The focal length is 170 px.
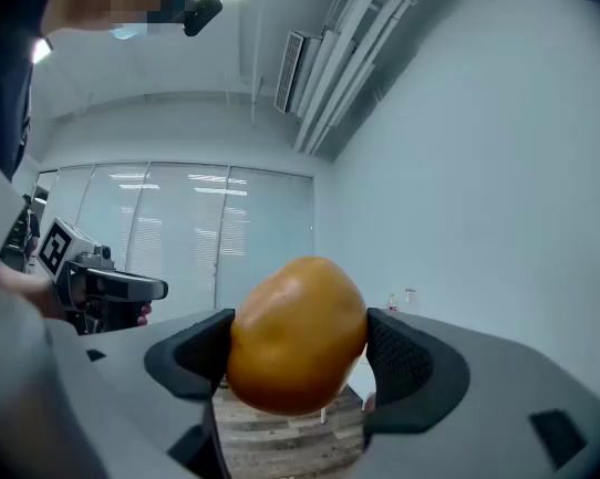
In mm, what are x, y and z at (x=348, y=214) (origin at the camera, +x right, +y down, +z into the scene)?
(547, -287, 1839)

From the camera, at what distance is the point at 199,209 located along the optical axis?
6.038 ft

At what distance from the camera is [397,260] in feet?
3.601

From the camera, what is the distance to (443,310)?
714 mm

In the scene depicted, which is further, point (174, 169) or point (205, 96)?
point (205, 96)

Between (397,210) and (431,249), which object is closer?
(431,249)

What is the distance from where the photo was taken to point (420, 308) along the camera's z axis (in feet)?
2.849

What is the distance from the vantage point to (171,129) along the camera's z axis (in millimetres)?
1883

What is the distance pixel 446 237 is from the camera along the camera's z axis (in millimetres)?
739

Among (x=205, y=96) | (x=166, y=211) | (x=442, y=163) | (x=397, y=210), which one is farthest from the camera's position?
(x=205, y=96)

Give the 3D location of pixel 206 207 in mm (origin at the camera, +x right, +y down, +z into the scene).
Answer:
(-1140, -380, 1864)

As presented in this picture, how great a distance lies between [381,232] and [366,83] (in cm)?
174.5

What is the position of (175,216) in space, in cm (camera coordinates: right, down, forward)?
(-152.1, -26.6, 176.4)

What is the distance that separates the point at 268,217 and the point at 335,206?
0.898 meters

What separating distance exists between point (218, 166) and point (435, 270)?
2.473 m

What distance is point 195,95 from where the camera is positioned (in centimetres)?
198.3

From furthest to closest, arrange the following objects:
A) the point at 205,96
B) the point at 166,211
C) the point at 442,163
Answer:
1. the point at 205,96
2. the point at 166,211
3. the point at 442,163

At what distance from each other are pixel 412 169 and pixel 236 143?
2.199 meters

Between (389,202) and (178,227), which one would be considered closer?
(389,202)

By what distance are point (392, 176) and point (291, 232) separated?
1.290 m

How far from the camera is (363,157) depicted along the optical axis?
1.554m

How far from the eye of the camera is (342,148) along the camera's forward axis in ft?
6.702

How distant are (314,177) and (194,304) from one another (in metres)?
2.221
